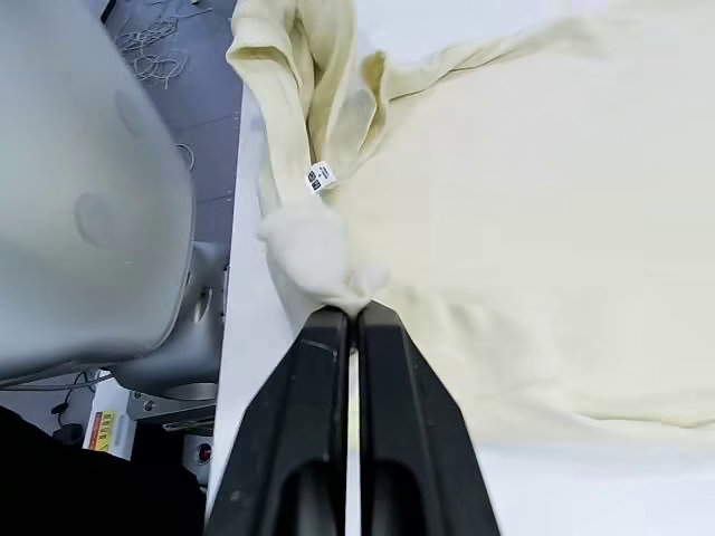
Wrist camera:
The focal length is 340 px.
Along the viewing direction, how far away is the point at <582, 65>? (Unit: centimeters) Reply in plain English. The depth is 24.6 centimetres.
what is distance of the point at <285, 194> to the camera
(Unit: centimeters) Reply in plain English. Maybe 17.2 centimetres.
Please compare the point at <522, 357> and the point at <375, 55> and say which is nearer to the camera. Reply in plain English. The point at <522, 357> sits closer.
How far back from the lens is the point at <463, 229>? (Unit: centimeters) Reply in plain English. Looks like 20.7 centimetres.
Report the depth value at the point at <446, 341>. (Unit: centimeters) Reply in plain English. The point at <446, 341> sits about 16.7 centimetres away.
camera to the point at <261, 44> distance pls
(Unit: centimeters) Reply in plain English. The point at <261, 44> sits about 17.9 centimetres away.
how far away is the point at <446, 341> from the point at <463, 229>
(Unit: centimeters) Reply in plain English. They're about 7.7 centimetres apart.
